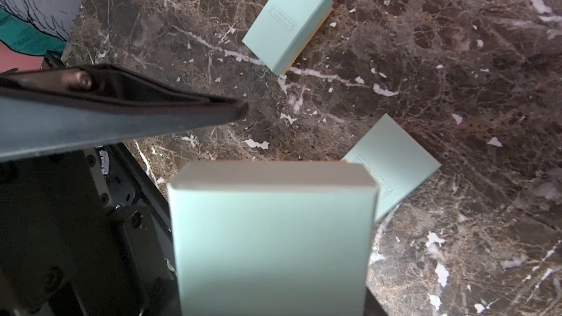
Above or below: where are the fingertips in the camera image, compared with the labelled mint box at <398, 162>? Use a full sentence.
The fingertips appear below the labelled mint box at <398, 162> in the camera image.

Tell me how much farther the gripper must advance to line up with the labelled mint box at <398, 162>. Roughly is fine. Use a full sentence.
Measured along the approach axis, the fingertips are short of the labelled mint box at <398, 162> by 11 cm.

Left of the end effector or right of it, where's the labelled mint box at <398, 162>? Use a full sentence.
Relative to the end effector, the labelled mint box at <398, 162> falls on the right.

